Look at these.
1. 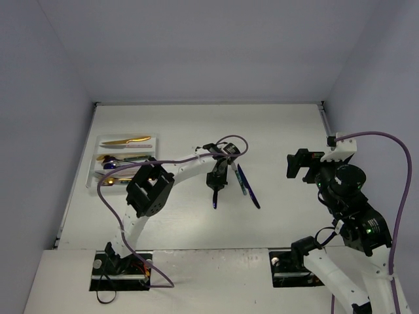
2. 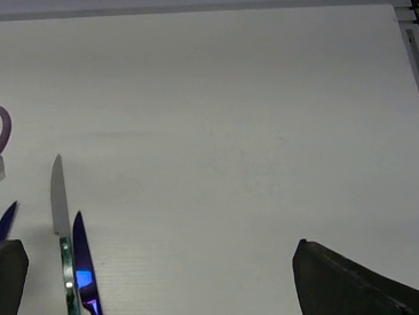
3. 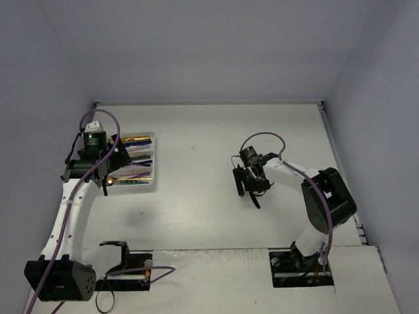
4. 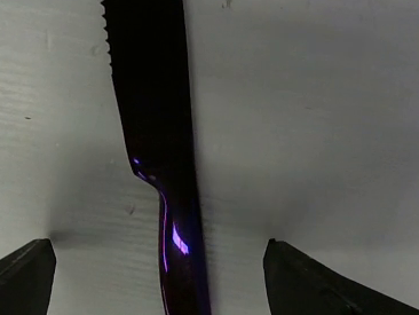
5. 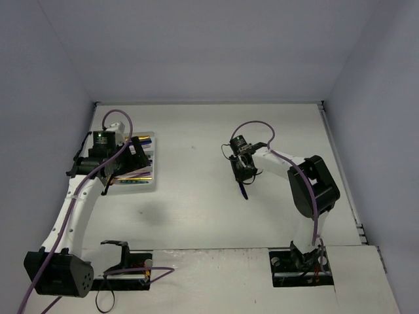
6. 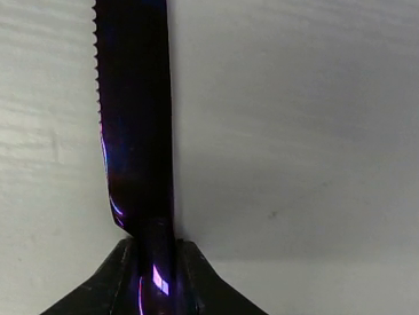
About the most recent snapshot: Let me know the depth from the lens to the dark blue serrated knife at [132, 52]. 113 mm
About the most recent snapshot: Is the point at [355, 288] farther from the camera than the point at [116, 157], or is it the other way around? The point at [355, 288]
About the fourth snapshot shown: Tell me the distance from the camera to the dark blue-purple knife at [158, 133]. 126 mm
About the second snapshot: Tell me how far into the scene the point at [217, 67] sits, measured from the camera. 639 mm
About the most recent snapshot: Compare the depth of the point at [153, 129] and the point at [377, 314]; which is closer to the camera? The point at [153, 129]
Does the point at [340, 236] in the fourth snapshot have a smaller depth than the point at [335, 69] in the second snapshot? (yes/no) Yes
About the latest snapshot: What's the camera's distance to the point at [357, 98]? 128 mm
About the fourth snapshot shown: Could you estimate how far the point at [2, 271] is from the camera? 103 mm
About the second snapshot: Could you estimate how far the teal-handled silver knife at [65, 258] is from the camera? 482 mm
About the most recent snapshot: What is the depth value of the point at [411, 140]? 135 mm
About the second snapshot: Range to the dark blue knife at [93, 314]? 449 mm
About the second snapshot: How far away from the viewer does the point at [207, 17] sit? 695 mm
